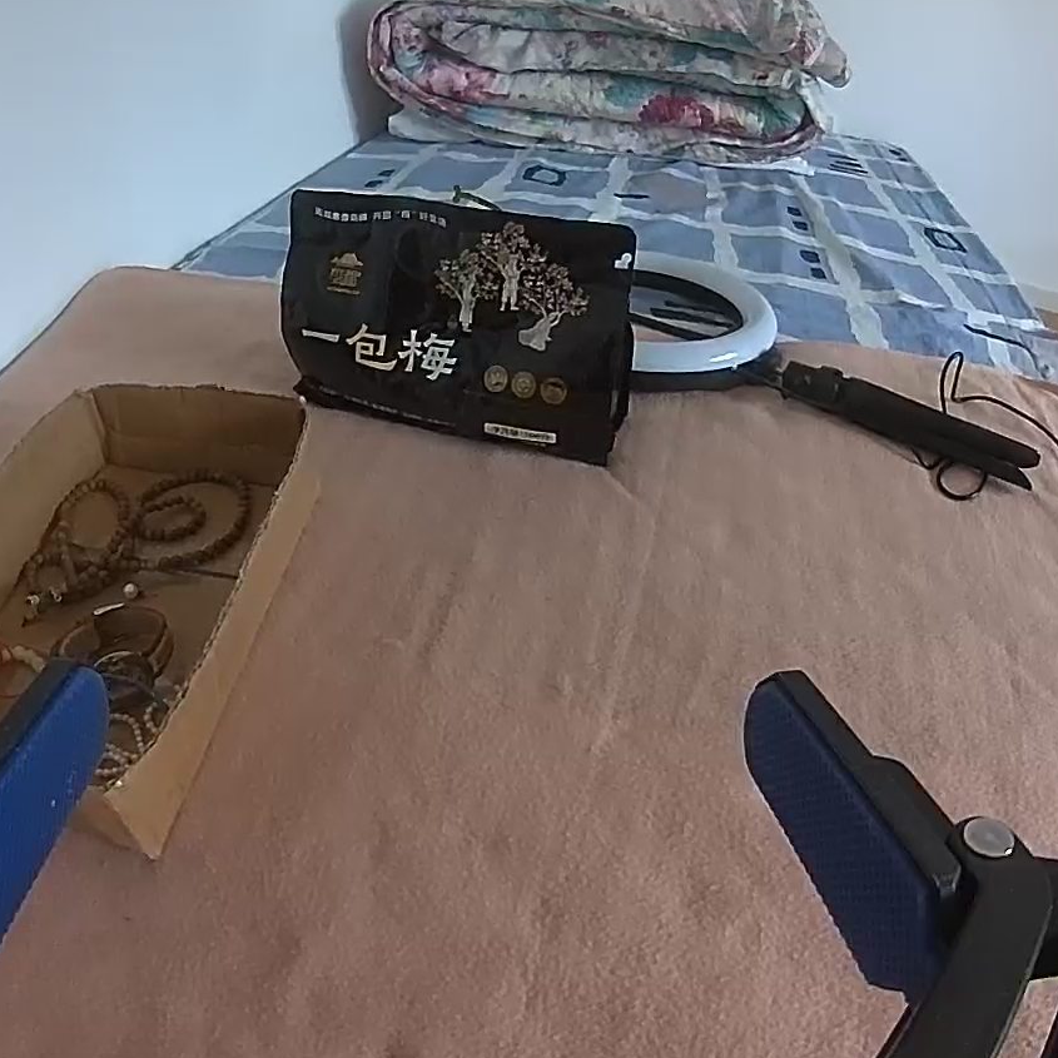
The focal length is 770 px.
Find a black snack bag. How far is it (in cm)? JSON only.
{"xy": [451, 319], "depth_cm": 48.8}
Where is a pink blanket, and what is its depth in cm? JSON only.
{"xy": [472, 918], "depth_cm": 25.5}
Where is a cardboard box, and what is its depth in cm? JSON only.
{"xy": [138, 432], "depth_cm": 47.7}
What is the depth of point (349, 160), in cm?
114.4
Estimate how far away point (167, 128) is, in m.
0.79
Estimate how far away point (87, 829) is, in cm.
27.2
